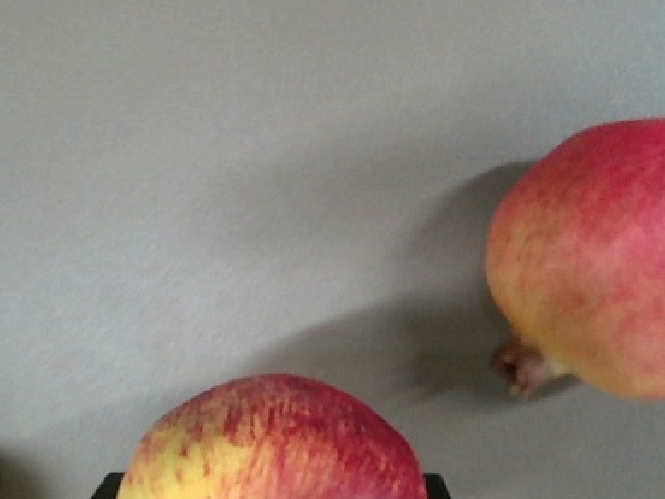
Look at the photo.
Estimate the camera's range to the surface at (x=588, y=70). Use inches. 8.8 in from the camera.
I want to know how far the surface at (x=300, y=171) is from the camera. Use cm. The surface at (x=300, y=171) sits about 22.2 cm away.
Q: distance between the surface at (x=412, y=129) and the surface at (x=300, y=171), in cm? Just about 4.0 cm.
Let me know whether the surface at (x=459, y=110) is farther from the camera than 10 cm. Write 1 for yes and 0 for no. 1
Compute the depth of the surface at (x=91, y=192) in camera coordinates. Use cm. Its depth is about 22.2 cm.
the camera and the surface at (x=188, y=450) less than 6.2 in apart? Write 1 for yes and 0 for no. 1
